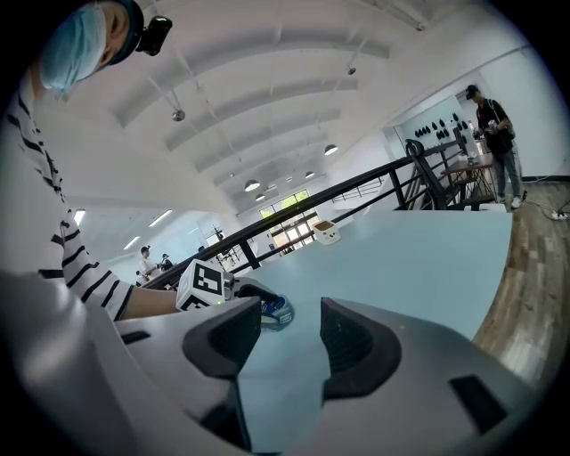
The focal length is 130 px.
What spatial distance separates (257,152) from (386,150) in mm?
4681

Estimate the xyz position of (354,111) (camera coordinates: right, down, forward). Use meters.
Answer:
(2.506, -4.315, 3.660)

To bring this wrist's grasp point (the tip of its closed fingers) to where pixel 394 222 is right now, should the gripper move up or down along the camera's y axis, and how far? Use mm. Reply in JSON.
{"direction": "up", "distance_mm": 90}

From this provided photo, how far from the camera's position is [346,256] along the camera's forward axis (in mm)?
495

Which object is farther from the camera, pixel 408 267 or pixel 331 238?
pixel 331 238

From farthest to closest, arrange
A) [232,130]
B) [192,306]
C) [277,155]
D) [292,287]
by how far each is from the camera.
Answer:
[277,155]
[232,130]
[292,287]
[192,306]

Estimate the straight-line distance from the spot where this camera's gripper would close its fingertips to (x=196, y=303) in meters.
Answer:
0.174

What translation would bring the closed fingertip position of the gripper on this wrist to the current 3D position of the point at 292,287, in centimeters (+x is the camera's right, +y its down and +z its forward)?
(3.0, 15.6, 36.1)

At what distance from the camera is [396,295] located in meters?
0.226

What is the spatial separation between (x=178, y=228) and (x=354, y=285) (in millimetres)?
6193

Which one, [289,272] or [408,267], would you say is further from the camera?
[289,272]

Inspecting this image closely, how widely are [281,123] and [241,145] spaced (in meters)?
1.499

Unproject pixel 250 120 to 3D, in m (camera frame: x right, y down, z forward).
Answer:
(-0.997, -3.066, 3.108)

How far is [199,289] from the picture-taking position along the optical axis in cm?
18.5

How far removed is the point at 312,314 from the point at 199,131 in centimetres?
420.5

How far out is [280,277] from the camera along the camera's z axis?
1.921 feet

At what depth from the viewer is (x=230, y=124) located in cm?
289.7

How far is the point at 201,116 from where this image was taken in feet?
7.382

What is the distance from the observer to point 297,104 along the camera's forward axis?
3164mm

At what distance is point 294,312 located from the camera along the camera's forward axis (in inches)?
13.31

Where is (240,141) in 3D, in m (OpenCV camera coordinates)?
(-1.432, -2.803, 3.690)

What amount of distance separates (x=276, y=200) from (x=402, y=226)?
21.586ft

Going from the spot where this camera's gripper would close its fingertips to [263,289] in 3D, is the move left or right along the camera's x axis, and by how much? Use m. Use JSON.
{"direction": "left", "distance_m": 0.049}

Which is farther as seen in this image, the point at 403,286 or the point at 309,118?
the point at 309,118

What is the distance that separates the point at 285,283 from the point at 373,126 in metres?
5.665

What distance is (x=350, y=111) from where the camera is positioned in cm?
380.4

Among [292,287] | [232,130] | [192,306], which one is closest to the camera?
[192,306]
